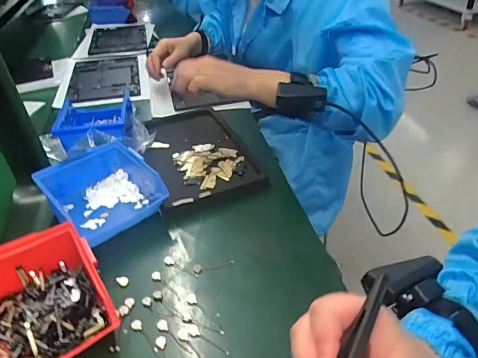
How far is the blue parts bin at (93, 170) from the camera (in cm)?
49.7
